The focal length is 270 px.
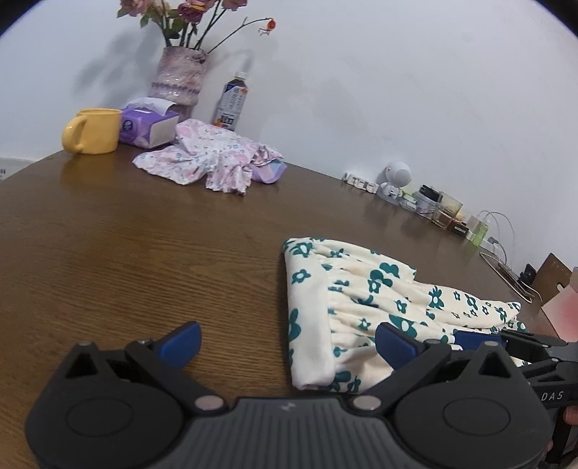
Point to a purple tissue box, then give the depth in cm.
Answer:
(148, 126), 42.6 cm

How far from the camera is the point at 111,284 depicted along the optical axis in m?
0.163

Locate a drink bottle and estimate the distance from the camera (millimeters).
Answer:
(233, 101), 579 millimeters

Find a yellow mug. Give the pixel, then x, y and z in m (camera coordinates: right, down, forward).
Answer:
(94, 130), at (-0.342, -0.230, 0.337)

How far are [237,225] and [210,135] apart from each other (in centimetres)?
28.8

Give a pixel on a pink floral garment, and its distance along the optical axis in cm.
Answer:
(206,159), 39.2 cm

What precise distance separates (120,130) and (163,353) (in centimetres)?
54.9

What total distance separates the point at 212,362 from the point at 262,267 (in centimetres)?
11.7

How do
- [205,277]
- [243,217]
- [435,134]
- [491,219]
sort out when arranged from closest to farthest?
[205,277], [243,217], [435,134], [491,219]

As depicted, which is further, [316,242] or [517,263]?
[517,263]

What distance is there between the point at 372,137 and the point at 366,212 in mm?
345

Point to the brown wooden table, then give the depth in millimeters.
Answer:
(145, 260), 198 millimeters

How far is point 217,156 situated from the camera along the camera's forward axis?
1.294 ft

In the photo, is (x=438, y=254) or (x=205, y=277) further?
(x=438, y=254)

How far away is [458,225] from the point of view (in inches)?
32.00

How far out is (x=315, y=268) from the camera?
0.690 ft

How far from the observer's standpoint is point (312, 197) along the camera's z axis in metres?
0.507

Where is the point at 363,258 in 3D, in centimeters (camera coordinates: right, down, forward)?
(7.6, -0.2, 26.7)

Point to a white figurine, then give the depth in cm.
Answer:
(396, 179), 75.4 cm

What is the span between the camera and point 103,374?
6.2cm

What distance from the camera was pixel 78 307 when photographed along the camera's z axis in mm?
135

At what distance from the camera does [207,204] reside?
32.3cm

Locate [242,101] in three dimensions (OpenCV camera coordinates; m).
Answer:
(-0.119, -0.409, 0.595)
